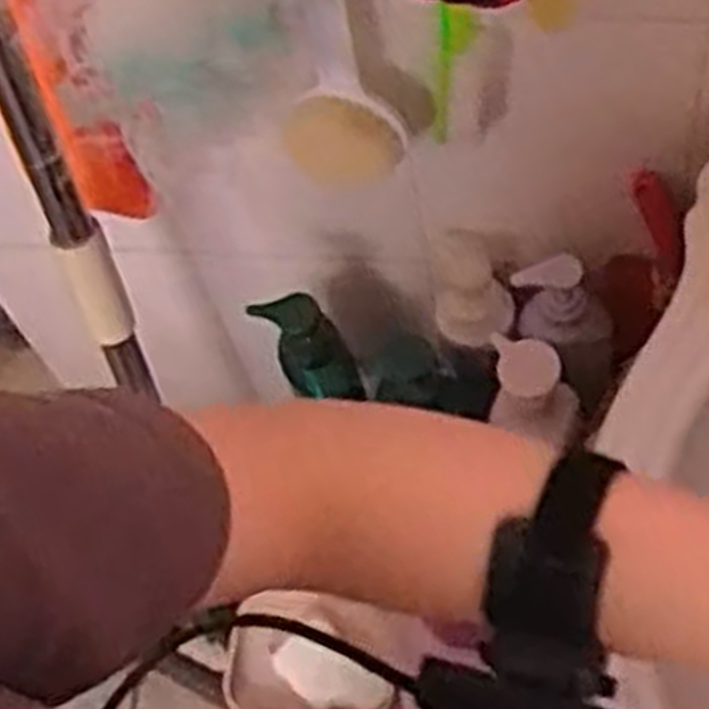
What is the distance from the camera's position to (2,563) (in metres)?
0.31

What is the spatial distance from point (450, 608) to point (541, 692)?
0.04 meters

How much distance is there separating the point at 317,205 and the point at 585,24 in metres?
0.28

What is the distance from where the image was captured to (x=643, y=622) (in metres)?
0.39

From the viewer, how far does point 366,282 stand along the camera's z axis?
1.04 metres

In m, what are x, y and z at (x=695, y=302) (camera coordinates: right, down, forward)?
(0.205, -0.030, 0.732)

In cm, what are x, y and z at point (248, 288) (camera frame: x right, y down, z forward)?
(-8.5, -5.7, 105.0)

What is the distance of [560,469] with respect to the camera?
15.98 inches

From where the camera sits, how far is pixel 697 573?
1.243 feet

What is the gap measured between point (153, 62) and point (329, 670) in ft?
1.87

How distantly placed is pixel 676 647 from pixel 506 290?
0.57 meters

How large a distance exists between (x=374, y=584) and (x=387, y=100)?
47.7cm

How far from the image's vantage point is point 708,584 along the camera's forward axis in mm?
377

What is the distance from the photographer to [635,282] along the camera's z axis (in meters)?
0.95

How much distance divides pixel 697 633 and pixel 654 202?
0.56 metres

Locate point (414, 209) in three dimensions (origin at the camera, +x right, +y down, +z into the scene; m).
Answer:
(0.045, -0.110, 0.933)

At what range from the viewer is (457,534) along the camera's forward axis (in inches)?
15.92

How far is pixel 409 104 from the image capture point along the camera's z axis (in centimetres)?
83.1
